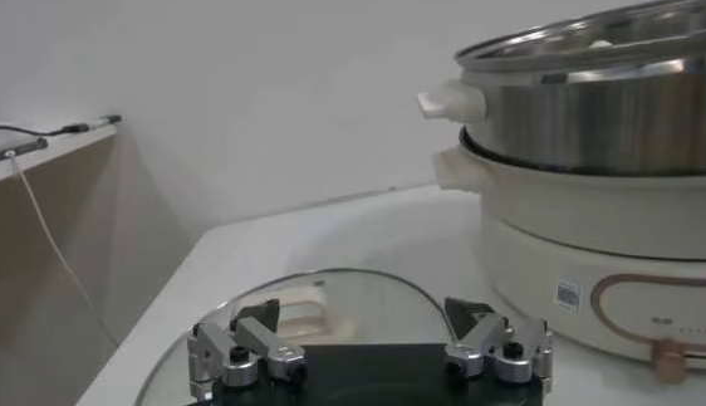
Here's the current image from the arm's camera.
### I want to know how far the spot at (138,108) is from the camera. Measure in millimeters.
653

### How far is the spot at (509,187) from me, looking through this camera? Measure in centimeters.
30.9

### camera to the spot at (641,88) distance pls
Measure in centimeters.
21.8

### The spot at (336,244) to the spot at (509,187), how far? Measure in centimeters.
29.9

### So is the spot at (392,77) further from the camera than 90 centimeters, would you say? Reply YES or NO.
NO

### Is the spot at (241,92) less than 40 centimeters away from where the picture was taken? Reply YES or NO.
NO

